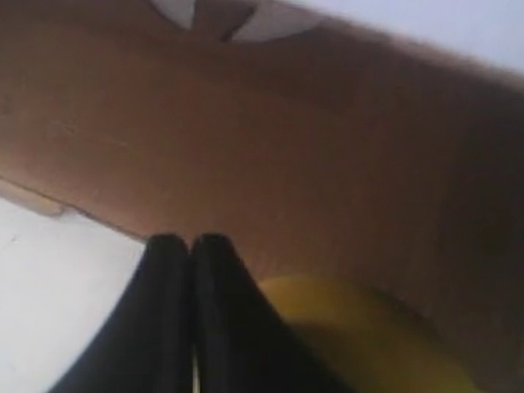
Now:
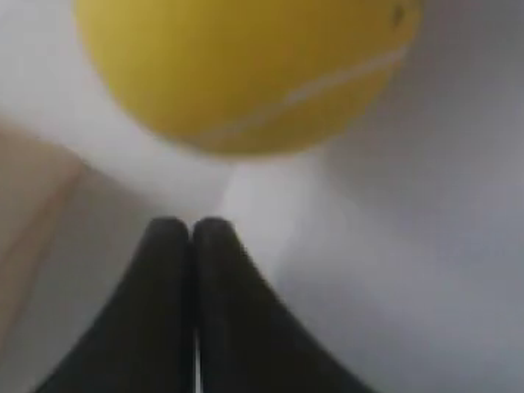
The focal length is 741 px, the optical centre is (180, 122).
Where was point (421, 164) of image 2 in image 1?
out of view
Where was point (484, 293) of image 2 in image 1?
out of view
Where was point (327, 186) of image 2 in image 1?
out of view
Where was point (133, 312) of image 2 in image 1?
on the gripper
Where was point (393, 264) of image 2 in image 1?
out of view
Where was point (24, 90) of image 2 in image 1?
out of view
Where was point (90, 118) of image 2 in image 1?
out of view
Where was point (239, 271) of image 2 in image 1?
on the gripper
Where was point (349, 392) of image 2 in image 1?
on the gripper
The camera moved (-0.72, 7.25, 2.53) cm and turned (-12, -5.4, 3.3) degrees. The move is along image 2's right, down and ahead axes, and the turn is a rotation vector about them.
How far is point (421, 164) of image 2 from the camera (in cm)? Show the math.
Same point in image 1: out of view, so can't triangulate
Depth ≈ 14.2 cm
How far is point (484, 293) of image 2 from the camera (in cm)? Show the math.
Same point in image 1: out of view, so can't triangulate
Depth ≈ 13.4 cm
